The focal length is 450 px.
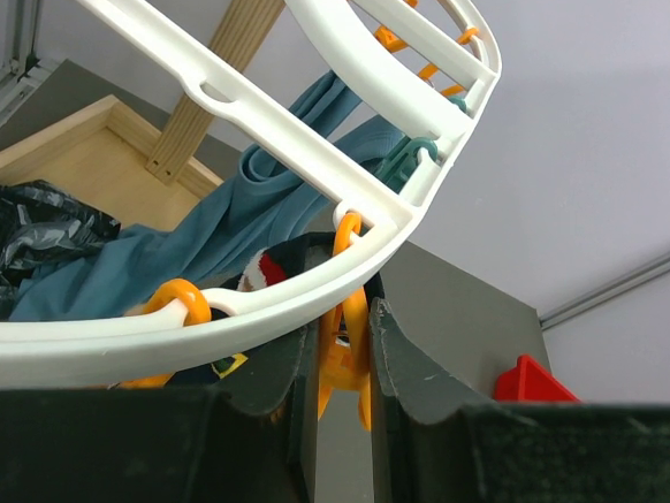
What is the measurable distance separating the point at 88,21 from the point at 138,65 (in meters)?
0.084

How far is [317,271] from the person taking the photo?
0.372 ft

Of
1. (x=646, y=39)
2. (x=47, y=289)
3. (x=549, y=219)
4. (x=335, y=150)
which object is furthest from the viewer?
(x=549, y=219)

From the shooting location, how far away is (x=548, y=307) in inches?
43.52

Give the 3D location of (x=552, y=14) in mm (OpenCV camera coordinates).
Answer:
(290, -317, 591)

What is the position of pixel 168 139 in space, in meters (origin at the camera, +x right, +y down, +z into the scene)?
(-0.231, -0.155, 0.627)

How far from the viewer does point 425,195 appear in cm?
14.8

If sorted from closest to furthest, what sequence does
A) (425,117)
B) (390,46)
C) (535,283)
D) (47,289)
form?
(425,117) < (390,46) < (47,289) < (535,283)

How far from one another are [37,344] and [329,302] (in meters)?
0.063

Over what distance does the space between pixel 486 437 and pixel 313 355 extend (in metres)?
0.072

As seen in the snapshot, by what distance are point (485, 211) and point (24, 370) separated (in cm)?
87.8

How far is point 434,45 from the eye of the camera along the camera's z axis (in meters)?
0.246

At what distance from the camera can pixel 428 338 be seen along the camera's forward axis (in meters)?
0.827

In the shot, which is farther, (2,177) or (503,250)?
(503,250)

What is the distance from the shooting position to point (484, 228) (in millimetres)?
914

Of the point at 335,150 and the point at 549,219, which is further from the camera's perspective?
the point at 549,219

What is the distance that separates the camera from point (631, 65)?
631 mm

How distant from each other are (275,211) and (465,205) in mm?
550

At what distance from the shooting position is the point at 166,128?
2.015ft

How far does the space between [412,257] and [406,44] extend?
0.707m

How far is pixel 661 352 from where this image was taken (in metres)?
0.873

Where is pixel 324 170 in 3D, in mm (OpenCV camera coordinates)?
(-3, -24, 132)

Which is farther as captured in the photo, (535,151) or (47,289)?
(535,151)
